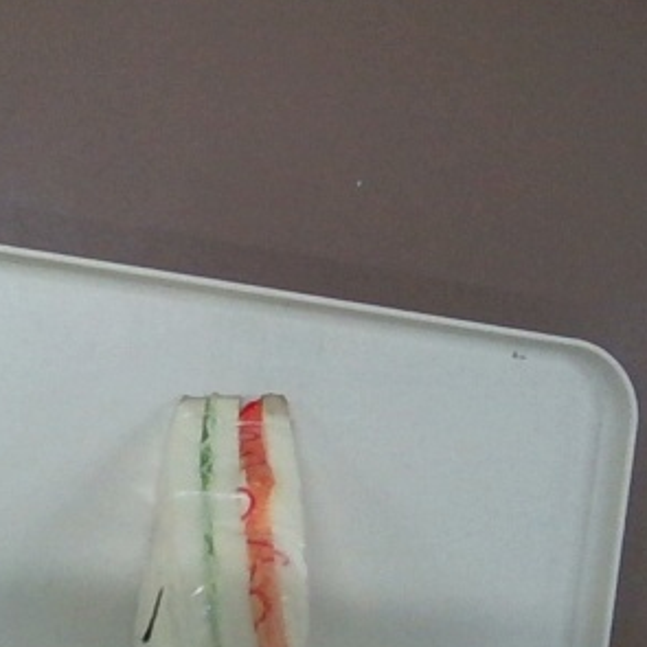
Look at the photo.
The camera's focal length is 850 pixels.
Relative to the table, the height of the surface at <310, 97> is 0.000 meters.
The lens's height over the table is 0.365 meters.
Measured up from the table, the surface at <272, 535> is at 0.053 meters.
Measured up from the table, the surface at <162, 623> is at 0.036 meters.
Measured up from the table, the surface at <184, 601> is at 0.046 meters.
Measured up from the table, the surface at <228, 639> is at 0.052 meters.
